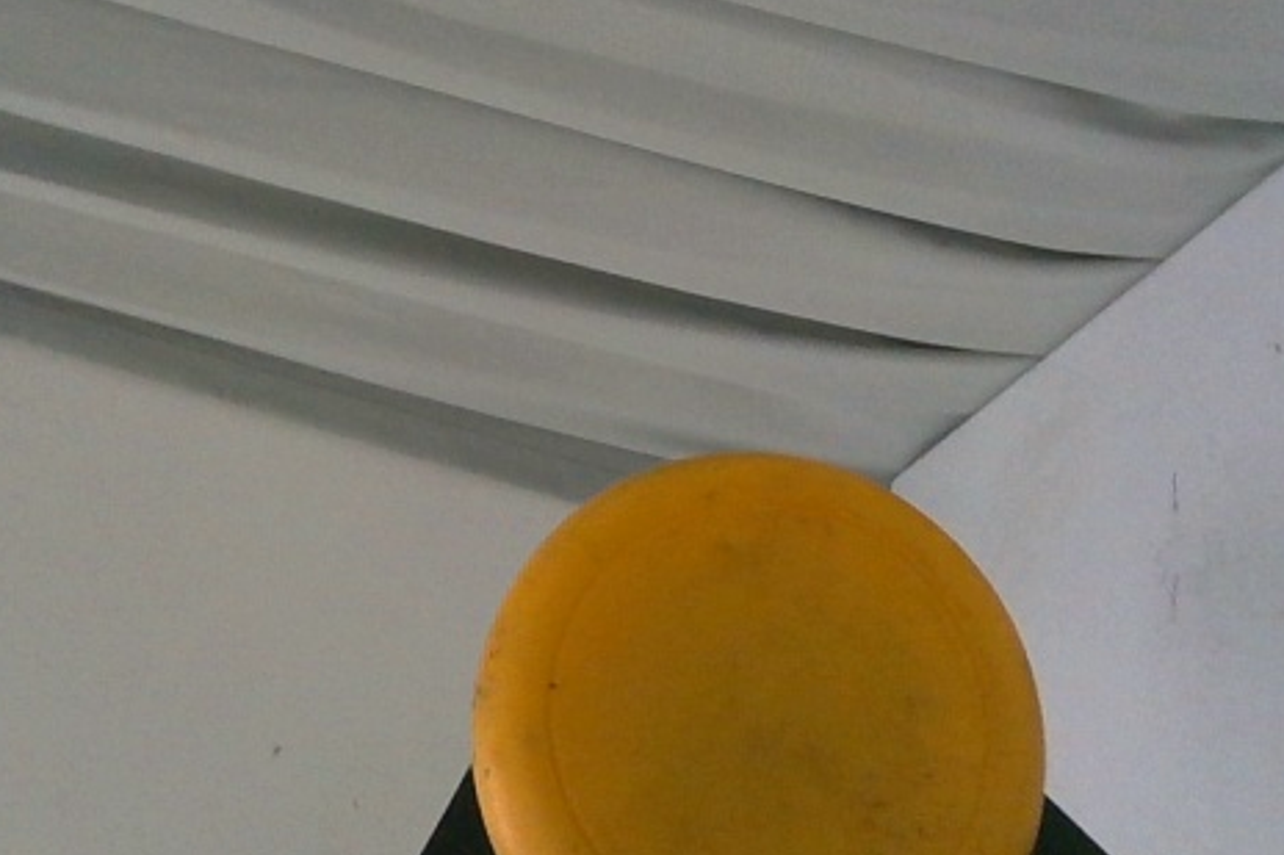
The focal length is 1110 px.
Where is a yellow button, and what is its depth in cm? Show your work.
Location: (759, 740)
Edges: (474, 745), (1041, 745)
Size in pixels = 1041 - 474 = 567 px
Actual size: about 3.6 cm
Depth = focal length * actual size / size in pixels = 1110 * 3.6 / 567 = 7.0 cm
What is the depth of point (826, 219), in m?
0.57
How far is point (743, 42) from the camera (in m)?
0.47
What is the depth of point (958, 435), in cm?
79.5
